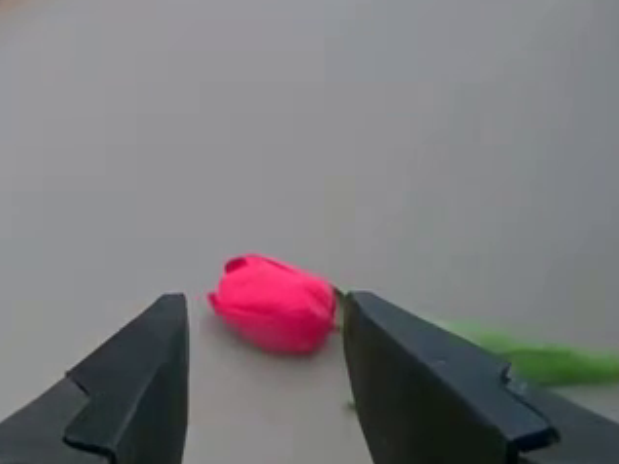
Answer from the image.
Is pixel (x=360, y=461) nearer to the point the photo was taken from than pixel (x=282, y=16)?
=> yep
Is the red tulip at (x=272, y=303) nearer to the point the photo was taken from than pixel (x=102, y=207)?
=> yep
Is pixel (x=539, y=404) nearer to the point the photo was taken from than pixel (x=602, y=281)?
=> yep
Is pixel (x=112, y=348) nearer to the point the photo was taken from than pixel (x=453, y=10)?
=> yep
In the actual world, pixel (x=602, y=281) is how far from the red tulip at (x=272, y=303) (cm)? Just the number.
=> 14.3
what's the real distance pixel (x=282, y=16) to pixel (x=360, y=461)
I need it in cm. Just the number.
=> 26.3
